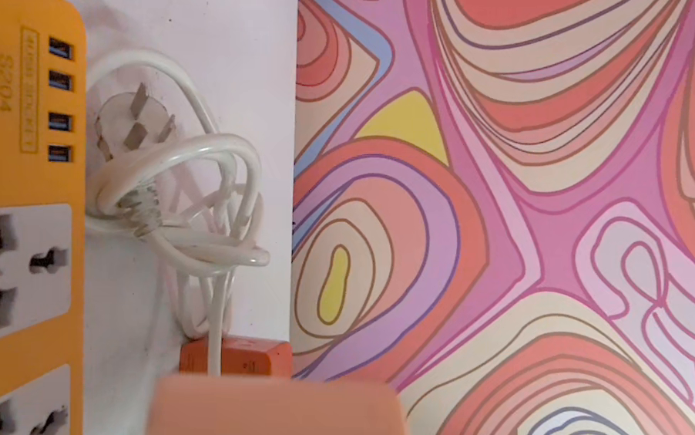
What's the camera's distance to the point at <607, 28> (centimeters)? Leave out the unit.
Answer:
62.1
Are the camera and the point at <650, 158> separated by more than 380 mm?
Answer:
Yes.
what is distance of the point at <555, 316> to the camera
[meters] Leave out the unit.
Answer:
0.634
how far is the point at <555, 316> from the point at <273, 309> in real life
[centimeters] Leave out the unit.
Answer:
32.3
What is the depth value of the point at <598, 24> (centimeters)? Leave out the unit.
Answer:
62.2
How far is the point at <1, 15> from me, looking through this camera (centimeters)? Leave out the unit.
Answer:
12.6
